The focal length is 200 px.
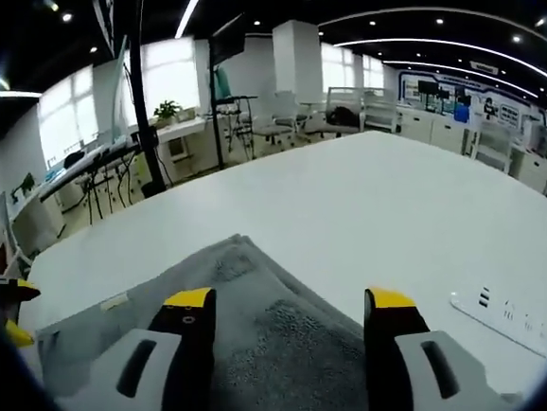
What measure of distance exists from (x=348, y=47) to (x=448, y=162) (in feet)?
20.776

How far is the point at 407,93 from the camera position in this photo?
4808 millimetres

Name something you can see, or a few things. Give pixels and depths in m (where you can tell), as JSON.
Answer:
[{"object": "towel", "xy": [241, 270], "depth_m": 0.184}, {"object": "white power strip", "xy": [501, 312]}]

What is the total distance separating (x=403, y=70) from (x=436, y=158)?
7.363 metres

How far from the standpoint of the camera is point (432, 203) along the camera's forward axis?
0.779 feet

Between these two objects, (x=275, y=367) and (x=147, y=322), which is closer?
(x=275, y=367)

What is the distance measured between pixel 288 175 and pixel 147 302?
0.302 meters

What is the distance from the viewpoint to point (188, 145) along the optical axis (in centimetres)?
285.6

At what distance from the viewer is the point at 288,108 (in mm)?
2926

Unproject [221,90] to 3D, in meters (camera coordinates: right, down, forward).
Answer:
(-0.401, -0.868, 1.310)

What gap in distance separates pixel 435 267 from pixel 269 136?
2.848 meters

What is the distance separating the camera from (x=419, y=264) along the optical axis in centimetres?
15.4

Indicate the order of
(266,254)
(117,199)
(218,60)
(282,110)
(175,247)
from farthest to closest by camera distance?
(282,110)
(117,199)
(218,60)
(175,247)
(266,254)

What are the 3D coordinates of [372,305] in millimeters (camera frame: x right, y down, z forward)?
(49, 51, 83)

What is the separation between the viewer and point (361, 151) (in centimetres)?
45.8

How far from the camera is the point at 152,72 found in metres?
2.927

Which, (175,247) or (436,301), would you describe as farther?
(175,247)

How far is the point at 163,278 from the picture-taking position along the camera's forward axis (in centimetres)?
17.7
